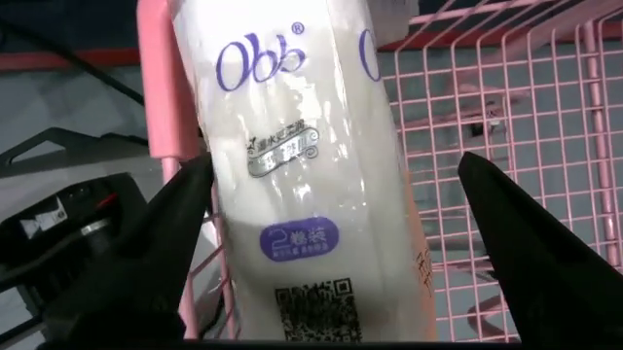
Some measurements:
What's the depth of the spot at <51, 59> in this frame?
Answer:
773 mm
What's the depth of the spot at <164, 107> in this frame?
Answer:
128 mm
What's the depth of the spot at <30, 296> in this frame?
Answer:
597 mm
